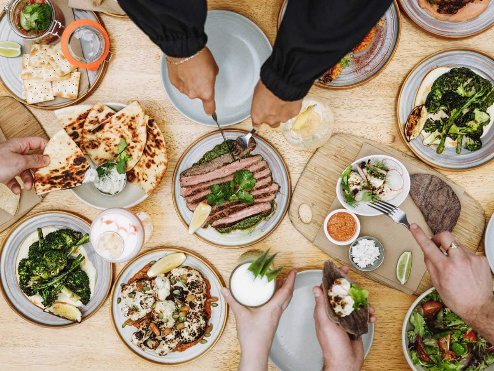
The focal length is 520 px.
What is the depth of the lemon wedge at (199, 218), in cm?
108.6
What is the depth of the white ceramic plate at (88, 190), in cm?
109.4
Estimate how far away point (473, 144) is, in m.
1.068
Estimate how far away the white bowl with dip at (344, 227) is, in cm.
107.7
